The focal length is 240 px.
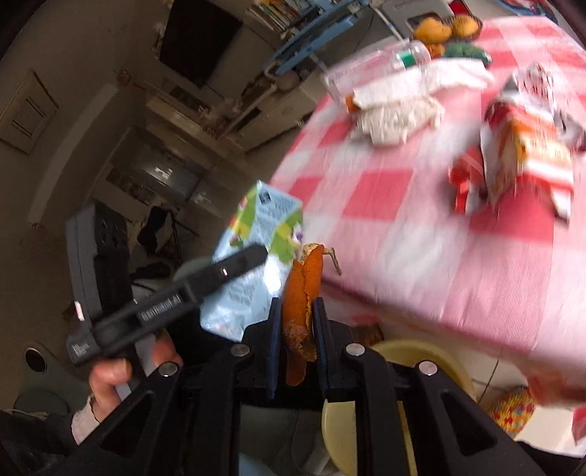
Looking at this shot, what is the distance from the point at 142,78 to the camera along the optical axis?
2.196 metres

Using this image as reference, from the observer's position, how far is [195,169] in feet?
14.716

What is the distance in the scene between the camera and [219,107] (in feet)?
7.108

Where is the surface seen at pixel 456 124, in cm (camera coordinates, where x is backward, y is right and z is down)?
(-14.9, 14.0, -10.0)

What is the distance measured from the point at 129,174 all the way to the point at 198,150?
5.130 feet

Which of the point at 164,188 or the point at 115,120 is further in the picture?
the point at 164,188

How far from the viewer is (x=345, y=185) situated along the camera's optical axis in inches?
8.71

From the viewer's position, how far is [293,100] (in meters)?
1.473

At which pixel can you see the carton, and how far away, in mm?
(259, 229), 190 mm

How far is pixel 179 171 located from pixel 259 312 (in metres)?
5.043

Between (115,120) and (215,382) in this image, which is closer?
(215,382)

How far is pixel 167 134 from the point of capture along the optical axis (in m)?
3.874

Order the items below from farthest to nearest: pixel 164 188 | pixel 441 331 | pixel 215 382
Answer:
pixel 164 188
pixel 441 331
pixel 215 382

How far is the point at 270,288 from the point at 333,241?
6.4cm

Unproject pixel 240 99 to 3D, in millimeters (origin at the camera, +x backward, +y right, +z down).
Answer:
(-1998, -520, -1375)

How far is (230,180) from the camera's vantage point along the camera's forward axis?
8.866 feet

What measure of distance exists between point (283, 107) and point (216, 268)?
1759 millimetres

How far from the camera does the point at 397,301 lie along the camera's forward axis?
12.6 centimetres
